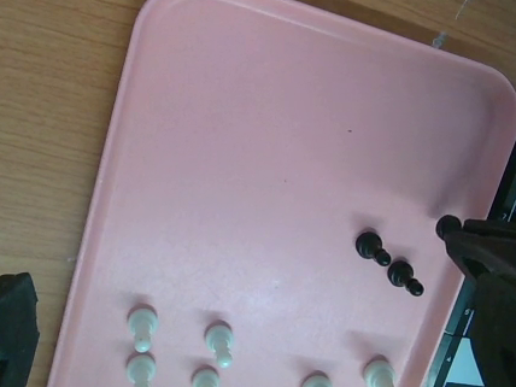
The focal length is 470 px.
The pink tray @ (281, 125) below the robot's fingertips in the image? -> No.
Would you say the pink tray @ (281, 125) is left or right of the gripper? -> Right.
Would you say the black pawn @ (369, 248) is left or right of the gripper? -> Right.
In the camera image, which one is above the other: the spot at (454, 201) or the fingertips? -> The spot at (454, 201).
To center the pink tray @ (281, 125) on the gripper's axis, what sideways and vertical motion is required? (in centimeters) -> Right 1.4 cm; down 3.0 cm.
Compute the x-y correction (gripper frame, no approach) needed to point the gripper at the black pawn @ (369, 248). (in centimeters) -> Right 6.6 cm; down 10.2 cm.
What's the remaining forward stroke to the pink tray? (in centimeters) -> 15.8 cm.
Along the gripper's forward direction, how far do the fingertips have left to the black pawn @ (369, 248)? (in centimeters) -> 14.6 cm.
